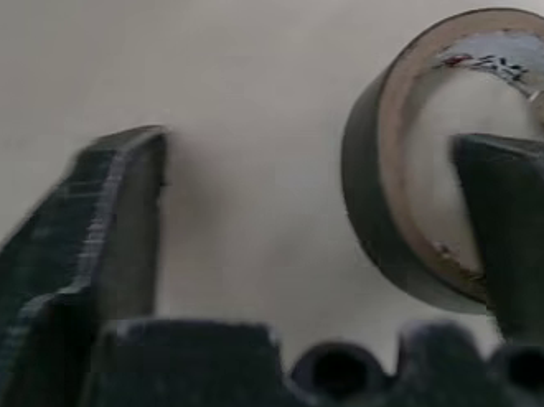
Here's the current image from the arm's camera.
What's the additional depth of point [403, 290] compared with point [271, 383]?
56 mm
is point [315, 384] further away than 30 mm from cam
yes
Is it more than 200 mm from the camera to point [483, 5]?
no
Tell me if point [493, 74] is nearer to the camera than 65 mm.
no
